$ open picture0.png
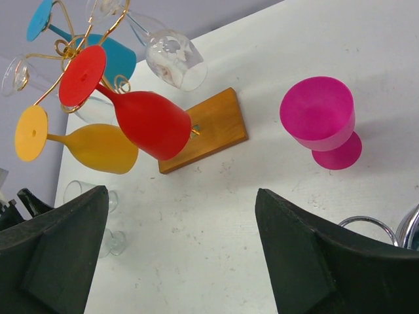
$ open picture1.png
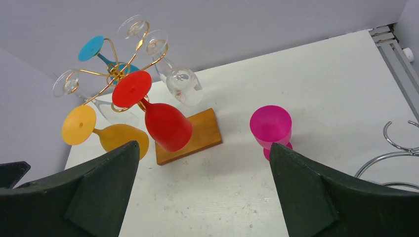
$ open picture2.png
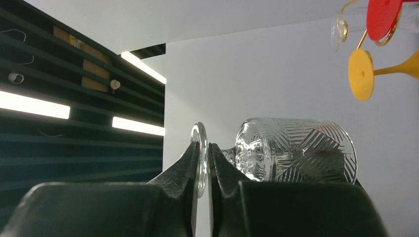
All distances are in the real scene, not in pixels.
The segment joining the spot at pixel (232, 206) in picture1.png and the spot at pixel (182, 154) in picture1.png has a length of twenty-one centimetres.
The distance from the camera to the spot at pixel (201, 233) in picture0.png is fifty-six centimetres.
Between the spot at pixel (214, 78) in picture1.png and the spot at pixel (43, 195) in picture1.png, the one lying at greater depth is the spot at pixel (214, 78) in picture1.png.
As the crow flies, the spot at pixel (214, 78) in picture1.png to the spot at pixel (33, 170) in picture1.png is seventy centimetres.
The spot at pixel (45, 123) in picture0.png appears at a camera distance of thirty-four centimetres.
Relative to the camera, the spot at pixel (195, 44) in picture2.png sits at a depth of ninety-five centimetres.
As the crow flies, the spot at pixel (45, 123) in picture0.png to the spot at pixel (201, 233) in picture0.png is thirty-five centimetres.
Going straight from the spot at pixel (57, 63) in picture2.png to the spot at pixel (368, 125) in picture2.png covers one hundred ninety-three centimetres.
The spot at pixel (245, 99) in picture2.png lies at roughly eighty-four centimetres from the camera.
